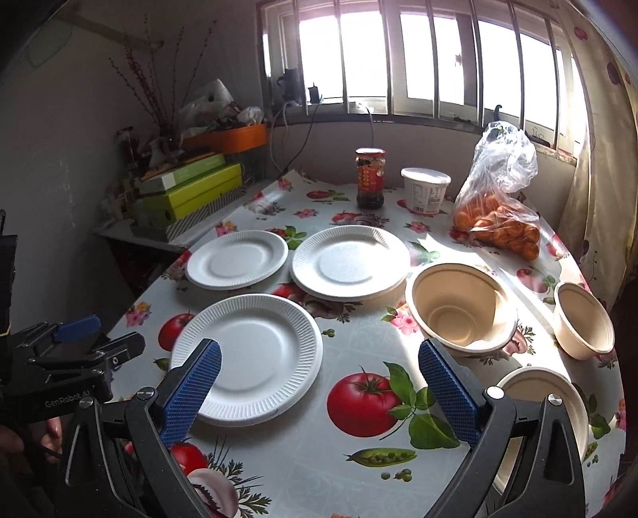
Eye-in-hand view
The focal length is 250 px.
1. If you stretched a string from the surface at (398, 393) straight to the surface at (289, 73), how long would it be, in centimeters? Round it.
94 centimeters
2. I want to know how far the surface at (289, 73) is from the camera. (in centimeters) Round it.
65 centimeters
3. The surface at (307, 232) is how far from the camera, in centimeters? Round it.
47 centimeters
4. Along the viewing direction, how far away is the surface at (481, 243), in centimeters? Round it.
40 centimeters
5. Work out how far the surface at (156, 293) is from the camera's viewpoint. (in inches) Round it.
14 inches
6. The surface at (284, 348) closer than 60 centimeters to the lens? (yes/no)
Yes
